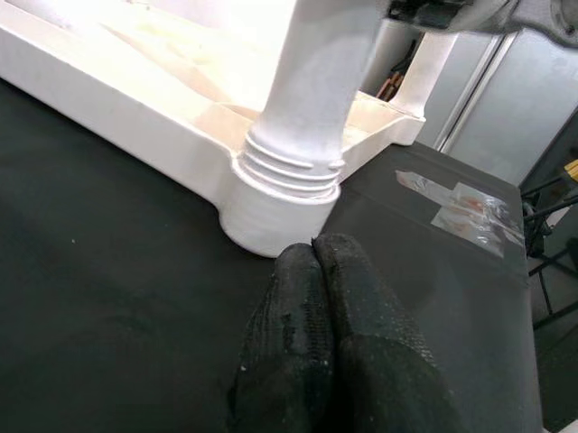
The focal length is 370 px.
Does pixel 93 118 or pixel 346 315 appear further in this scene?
pixel 93 118

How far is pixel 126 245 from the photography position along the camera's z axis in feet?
0.544

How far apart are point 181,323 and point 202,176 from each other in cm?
8.8

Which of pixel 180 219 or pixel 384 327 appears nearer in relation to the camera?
pixel 384 327

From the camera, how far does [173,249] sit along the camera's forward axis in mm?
172

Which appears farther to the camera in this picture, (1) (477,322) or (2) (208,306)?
(1) (477,322)

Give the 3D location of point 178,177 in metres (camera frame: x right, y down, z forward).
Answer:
(-0.065, -0.021, 0.215)

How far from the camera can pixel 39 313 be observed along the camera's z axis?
12.8cm

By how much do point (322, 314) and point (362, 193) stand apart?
0.265 m

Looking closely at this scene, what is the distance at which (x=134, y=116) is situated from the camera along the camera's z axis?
0.203m

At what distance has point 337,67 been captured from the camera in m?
0.142

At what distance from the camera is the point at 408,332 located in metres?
0.062

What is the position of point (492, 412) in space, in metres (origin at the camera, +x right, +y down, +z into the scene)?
(0.090, 0.088, 0.160)

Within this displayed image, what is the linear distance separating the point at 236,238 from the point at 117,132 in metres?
0.095

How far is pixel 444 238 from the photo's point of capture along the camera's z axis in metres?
0.295

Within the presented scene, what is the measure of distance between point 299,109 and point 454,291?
0.160 m

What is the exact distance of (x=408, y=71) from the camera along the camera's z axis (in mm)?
473

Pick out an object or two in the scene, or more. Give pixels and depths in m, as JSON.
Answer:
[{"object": "socket", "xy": [281, 203], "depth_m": 0.168}]
